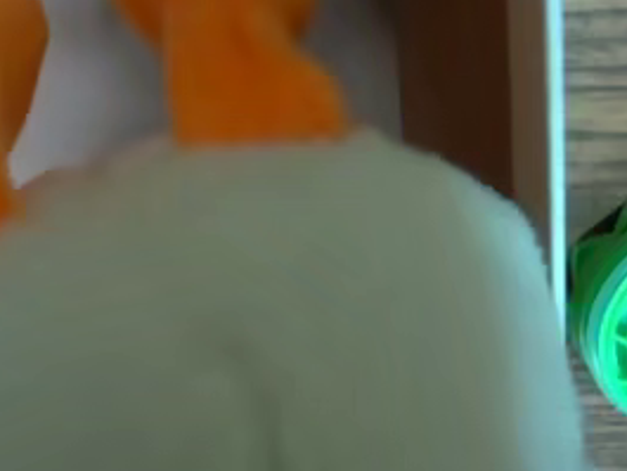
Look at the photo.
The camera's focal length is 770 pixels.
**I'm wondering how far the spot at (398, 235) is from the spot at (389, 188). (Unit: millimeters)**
4 millimeters

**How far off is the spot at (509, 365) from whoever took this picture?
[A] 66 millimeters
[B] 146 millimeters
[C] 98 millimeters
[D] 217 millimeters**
A

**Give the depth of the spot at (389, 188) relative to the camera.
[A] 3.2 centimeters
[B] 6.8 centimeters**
B

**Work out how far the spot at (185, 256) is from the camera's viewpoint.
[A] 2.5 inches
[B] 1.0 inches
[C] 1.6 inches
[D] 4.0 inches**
A

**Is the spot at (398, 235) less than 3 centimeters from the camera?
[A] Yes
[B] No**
B

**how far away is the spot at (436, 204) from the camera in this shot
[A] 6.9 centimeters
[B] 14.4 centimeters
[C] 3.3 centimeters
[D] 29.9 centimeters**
A

